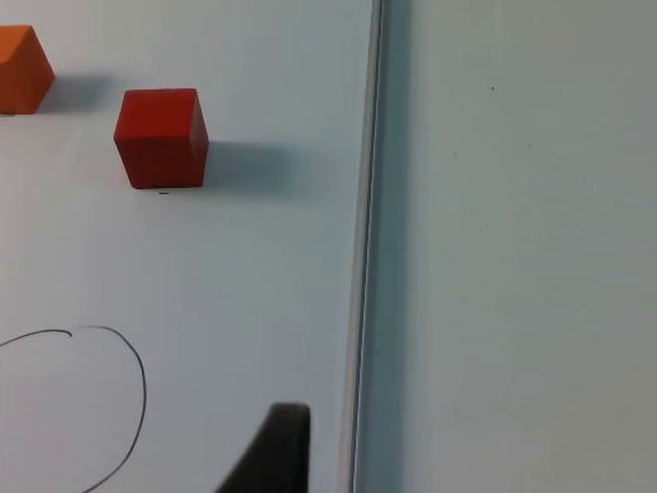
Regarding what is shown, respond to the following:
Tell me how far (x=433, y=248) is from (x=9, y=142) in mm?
340

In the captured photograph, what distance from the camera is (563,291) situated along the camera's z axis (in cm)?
46.5

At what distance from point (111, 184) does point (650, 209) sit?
374 millimetres

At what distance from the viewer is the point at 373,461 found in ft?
1.323

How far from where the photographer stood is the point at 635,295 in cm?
45.8

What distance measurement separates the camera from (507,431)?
40.7cm

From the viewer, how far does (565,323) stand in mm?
450

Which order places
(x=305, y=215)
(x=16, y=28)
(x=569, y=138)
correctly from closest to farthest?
(x=305, y=215) < (x=569, y=138) < (x=16, y=28)

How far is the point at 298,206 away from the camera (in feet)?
1.729

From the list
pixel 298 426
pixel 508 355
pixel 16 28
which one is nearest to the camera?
pixel 298 426

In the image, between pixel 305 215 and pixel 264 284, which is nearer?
pixel 264 284

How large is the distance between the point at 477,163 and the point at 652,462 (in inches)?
9.43

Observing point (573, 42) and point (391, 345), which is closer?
point (391, 345)

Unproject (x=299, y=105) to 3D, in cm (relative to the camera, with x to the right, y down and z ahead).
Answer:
(-2.3, -11.1, 59.8)

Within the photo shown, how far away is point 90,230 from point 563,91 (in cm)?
36.8

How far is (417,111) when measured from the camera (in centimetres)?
59.1

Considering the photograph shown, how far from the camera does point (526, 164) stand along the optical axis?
541 millimetres

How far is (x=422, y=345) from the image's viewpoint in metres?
0.448

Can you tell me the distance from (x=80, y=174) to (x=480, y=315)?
30.9cm

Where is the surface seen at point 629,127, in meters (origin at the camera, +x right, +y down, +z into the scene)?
(0.220, -0.087, 0.558)

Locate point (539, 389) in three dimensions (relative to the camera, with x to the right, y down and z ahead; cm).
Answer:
(11.8, 8.0, 42.2)

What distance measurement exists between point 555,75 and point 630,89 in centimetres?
5.7

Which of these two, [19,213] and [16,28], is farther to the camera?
[16,28]
